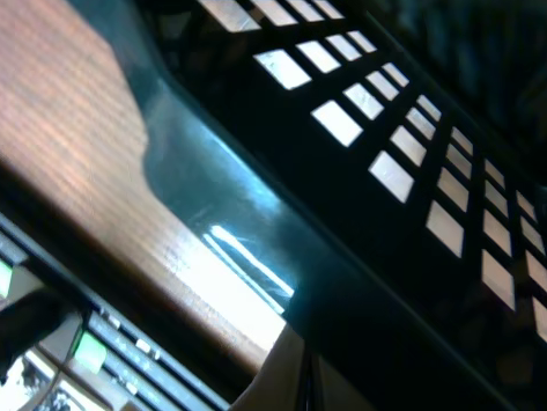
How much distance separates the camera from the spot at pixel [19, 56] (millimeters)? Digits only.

180

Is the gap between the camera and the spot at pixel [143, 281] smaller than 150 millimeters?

no

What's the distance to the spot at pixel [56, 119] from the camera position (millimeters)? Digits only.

186

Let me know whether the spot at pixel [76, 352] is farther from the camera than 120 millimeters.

yes

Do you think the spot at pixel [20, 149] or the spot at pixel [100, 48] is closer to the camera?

spot at pixel [100, 48]

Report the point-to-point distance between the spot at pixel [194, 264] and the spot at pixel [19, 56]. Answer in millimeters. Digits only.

124

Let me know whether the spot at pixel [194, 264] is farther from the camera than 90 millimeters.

yes

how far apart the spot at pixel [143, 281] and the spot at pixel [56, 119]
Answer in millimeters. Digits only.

90

